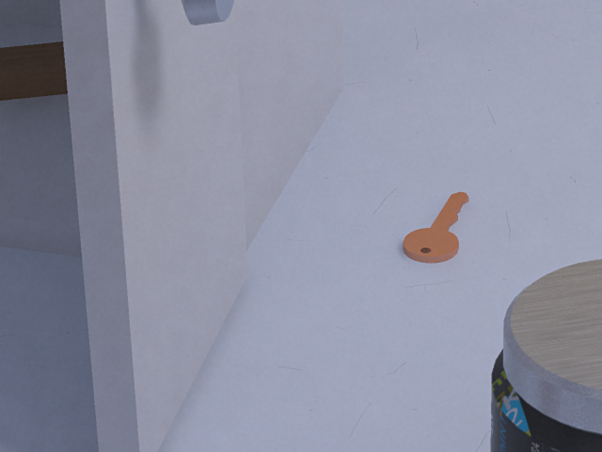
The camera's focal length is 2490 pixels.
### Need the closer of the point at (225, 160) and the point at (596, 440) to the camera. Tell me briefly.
The point at (596, 440), by the look of it.

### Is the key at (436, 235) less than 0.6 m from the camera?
no

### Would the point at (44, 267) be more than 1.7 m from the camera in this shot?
no

